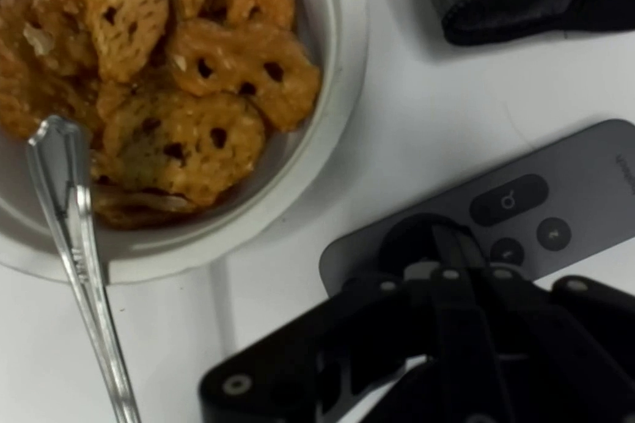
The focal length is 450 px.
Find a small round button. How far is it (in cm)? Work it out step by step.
Location: (554, 234)
Edge pixels: (537, 234), (571, 234)
Span in the image = 571 − 537 = 34 px
Real span ≈ 1.3 cm
Depth = focal length × real span / span in the image = 450 × 1.3 / 34 = 17.2 cm
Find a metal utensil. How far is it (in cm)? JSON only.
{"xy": [57, 151], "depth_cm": 12.7}
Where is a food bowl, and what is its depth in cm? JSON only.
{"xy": [150, 253], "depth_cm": 13.3}
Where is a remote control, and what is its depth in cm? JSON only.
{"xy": [560, 205], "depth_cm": 17.8}
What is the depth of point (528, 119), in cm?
18.7
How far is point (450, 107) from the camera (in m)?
0.189
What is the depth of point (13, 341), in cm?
19.0
